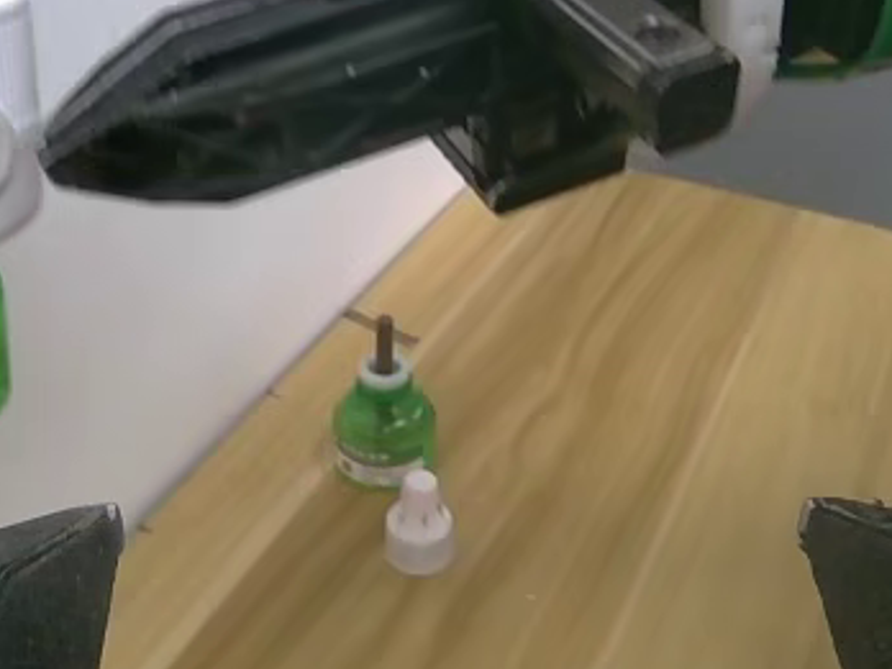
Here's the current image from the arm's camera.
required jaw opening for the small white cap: 26 mm.
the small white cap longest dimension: 42 mm.
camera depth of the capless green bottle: 422 mm.
